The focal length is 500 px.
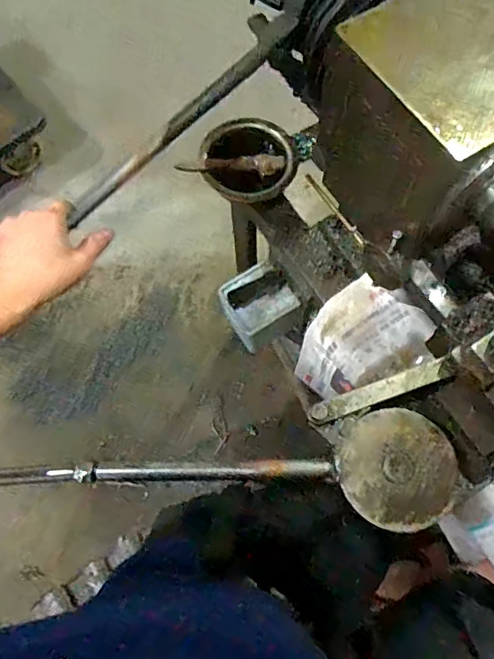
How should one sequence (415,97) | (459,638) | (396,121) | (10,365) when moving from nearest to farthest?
(415,97) < (396,121) < (459,638) < (10,365)

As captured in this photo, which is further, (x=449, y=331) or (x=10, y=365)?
(x=10, y=365)

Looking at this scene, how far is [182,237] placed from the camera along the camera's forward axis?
1446 millimetres

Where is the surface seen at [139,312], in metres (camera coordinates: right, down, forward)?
(-0.310, -0.051, 1.461)

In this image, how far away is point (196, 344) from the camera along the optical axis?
142.8 centimetres

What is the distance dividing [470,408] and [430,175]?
218 mm

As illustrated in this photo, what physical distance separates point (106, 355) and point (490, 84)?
1179 mm

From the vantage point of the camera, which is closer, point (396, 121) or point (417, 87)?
point (417, 87)

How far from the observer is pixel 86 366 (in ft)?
4.67

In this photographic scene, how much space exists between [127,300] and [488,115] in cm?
120.1

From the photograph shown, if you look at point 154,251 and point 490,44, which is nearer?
point 490,44

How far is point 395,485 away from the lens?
42.9 cm

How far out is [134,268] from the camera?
146.6 cm

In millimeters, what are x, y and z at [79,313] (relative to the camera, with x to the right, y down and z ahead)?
(-477, -48, 1443)

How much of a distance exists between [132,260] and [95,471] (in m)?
1.06

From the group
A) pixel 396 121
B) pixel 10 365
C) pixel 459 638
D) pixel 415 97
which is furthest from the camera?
pixel 10 365

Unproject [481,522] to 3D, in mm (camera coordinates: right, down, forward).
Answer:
(267, 218, 574)

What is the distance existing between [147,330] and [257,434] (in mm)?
419

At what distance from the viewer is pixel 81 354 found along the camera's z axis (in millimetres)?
1439

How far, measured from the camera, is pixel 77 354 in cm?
144.1

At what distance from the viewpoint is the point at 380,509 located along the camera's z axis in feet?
1.40

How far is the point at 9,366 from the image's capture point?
1.39 m

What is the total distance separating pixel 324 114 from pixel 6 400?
1.19 meters
